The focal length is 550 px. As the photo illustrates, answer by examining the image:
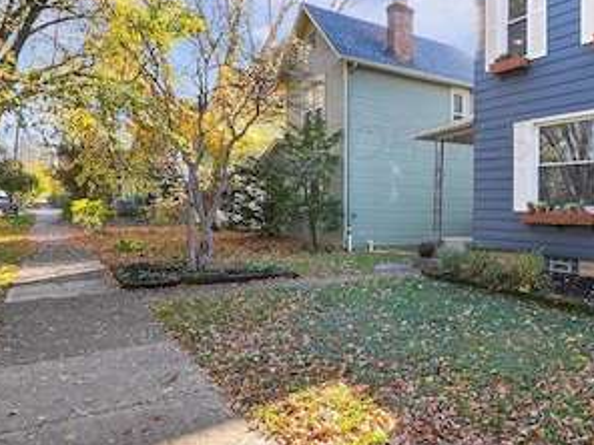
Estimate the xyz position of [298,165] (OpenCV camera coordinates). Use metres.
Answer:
(0.12, -1.58, 14.80)

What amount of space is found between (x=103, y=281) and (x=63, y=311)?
2.44 metres

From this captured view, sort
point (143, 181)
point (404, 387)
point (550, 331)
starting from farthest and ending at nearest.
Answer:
1. point (143, 181)
2. point (550, 331)
3. point (404, 387)

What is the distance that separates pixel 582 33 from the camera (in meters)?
7.70

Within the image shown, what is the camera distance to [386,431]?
3.84 meters

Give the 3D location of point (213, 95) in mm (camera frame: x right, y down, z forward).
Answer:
(-1399, -2293, 9906)

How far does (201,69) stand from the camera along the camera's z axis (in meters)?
9.75

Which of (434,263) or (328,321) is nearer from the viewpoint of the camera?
(328,321)

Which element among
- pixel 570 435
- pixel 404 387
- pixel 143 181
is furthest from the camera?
pixel 143 181

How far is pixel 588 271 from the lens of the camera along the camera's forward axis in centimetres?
806

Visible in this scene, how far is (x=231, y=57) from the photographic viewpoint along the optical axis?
9.78 metres

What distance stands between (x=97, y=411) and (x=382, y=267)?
23.9 ft

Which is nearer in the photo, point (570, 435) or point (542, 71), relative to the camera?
point (570, 435)

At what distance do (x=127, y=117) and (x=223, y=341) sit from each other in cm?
290

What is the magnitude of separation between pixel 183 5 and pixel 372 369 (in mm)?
5202

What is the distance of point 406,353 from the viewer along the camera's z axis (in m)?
5.45

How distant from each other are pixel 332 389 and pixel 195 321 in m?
3.05

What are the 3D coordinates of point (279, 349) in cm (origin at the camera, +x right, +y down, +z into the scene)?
(-10, 124, 589)

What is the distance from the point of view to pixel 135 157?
11025 millimetres

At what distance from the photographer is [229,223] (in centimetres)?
1885

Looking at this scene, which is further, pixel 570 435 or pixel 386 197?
pixel 386 197

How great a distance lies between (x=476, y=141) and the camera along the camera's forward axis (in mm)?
10382

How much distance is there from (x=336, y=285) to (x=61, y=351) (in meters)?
4.07
